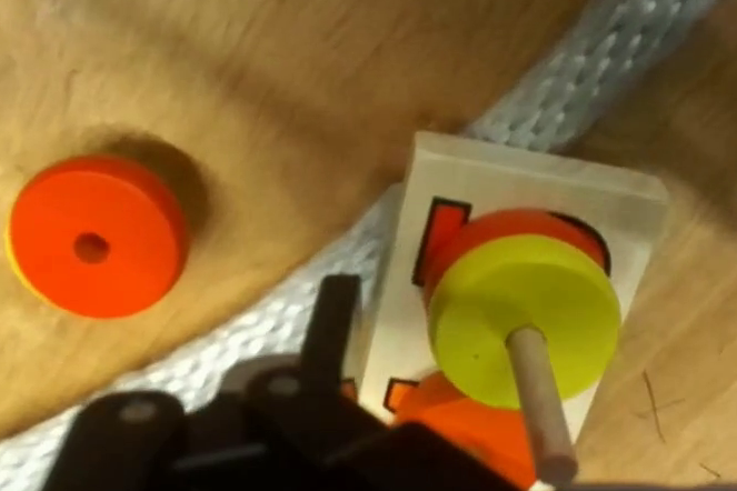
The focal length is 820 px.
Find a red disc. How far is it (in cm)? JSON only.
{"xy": [97, 230], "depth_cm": 17.0}
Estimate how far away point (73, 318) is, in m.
0.202
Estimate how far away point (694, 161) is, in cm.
18.8
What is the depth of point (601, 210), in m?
0.169
